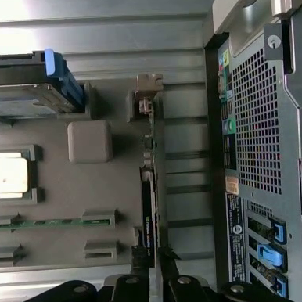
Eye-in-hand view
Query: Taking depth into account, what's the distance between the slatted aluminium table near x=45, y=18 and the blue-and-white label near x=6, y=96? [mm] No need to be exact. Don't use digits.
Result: One hundred seventy-five millimetres.
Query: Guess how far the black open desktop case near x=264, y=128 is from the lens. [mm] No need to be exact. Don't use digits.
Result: Two hundred forty-four millimetres.
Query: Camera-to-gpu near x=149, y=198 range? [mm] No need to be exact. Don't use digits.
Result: Two hundred seventy-five millimetres.
